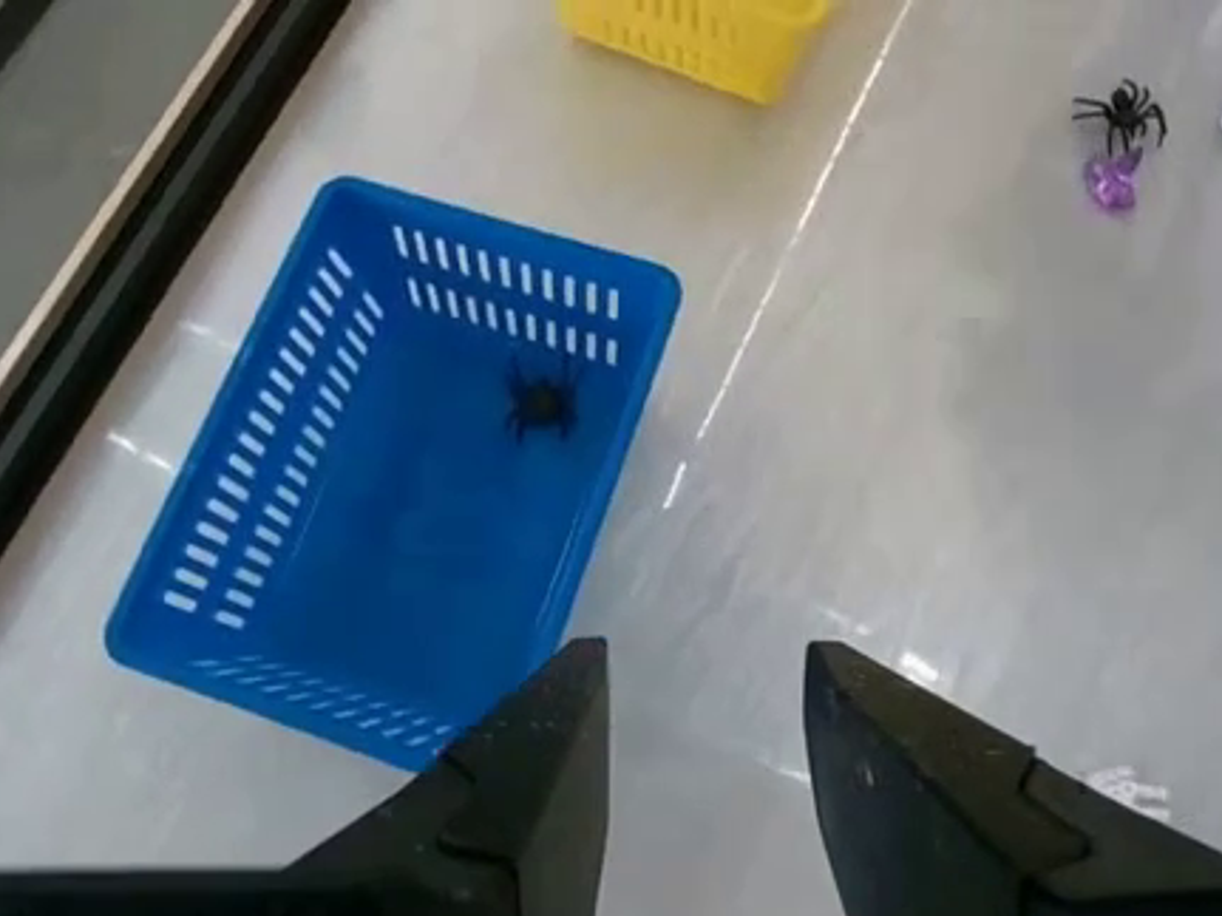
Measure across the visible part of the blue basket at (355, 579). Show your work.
Real span: about 15.1 cm
Edge pixels: (299, 726), (485, 217)
Span in the image = sqrt((485 - 299)^2 + (726 - 217)^2) = 542 px
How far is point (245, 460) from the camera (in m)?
0.268
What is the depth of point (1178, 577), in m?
0.293
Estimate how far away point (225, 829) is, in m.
0.281
